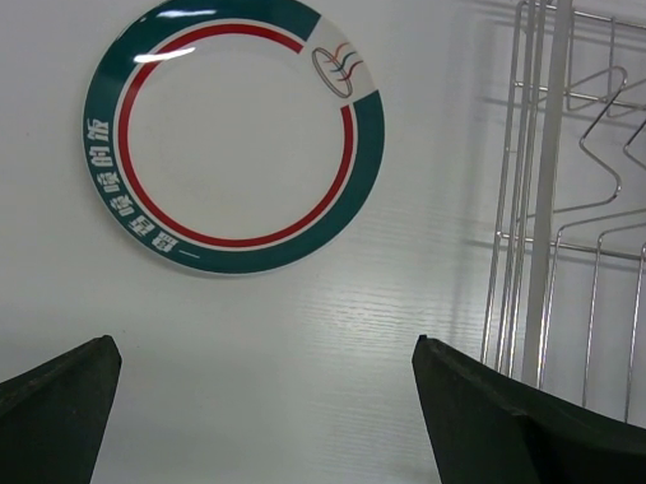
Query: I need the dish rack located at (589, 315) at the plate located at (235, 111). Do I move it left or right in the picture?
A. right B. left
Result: B.
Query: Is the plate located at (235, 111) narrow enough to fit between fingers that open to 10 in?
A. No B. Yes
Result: B.
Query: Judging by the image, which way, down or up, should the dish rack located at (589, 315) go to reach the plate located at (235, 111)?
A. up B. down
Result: A.
